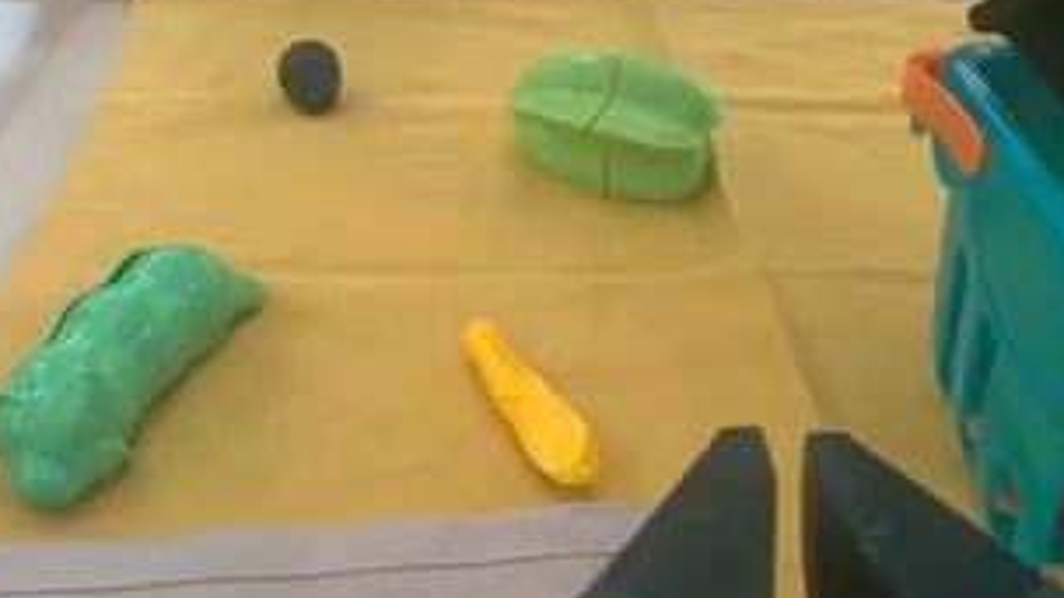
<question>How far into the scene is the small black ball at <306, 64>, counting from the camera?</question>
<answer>40.9 centimetres</answer>
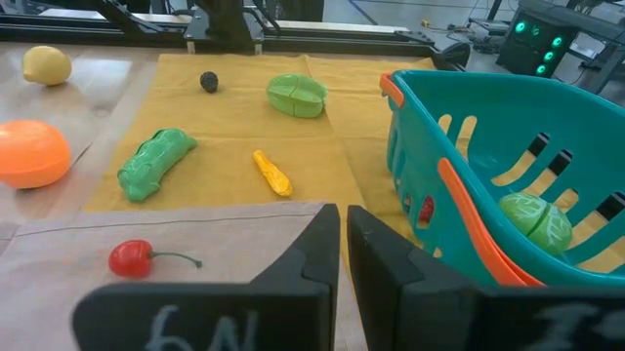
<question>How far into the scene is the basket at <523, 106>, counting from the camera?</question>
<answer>29.2 centimetres</answer>
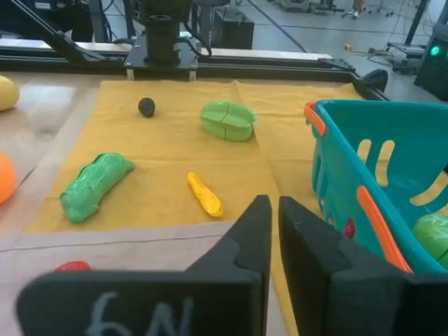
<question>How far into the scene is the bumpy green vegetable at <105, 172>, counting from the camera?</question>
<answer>28.5 centimetres</answer>
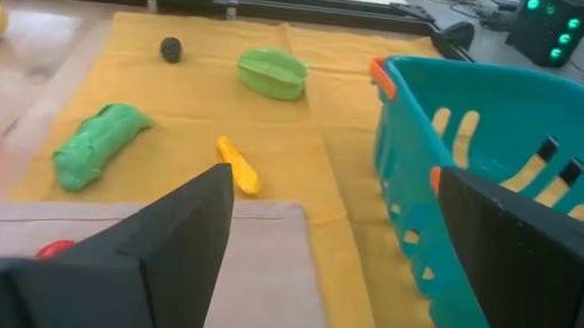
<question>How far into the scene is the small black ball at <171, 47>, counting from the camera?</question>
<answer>41.0 centimetres</answer>
